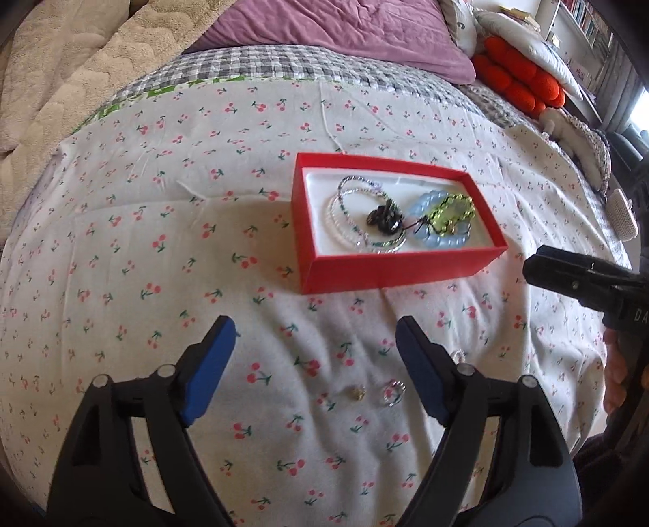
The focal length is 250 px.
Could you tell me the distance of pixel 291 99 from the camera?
278 mm

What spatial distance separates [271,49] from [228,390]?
0.501m

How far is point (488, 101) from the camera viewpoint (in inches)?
17.96

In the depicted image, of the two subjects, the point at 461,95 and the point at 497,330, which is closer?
the point at 497,330

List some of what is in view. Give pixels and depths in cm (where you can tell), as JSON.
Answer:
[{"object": "dark charm", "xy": [383, 216], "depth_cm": 17.1}, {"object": "purple pillow", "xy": [345, 32]}, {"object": "beaded ring", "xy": [393, 392]}, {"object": "red box", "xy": [389, 276], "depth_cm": 17.6}, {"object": "green beaded bracelet", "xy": [450, 211]}, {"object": "blue bead bracelet", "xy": [446, 239]}]

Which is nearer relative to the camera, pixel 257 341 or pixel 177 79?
pixel 257 341

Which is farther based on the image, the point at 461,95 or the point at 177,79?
the point at 461,95

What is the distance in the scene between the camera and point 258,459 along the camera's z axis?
117mm

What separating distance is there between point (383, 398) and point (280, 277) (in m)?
0.119

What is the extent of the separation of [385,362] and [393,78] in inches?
17.59

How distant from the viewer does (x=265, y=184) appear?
22.5cm

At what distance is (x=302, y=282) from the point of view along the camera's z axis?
0.576 ft

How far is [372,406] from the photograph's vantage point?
150mm

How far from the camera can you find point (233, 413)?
0.131 meters

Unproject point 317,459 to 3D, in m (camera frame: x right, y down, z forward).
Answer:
(0.003, 0.134, 0.124)

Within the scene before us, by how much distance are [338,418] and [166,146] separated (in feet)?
1.005

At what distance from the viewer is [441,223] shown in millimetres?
194

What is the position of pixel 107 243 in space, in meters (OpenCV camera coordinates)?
(-0.188, -0.011, 0.170)
